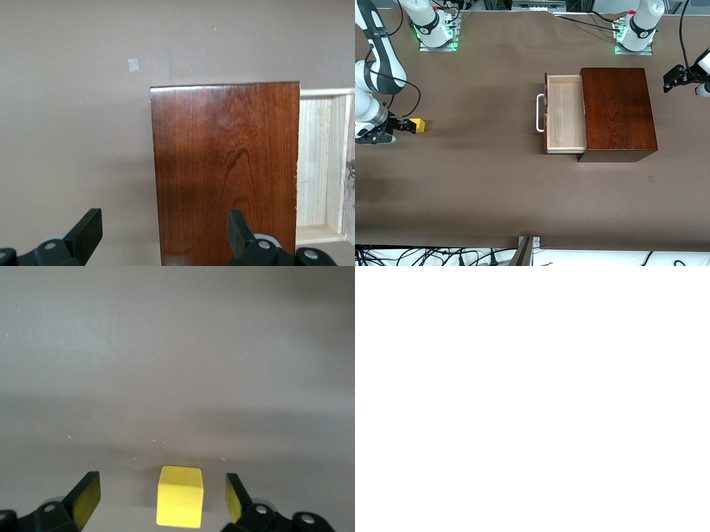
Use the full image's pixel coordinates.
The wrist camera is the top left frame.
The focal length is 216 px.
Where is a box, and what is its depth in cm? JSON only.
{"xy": [224, 166], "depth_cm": 37.9}
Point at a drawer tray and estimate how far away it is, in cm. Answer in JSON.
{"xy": [316, 160], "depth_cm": 48.1}
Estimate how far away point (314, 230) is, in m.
0.484
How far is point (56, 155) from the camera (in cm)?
57.3
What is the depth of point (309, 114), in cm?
46.7
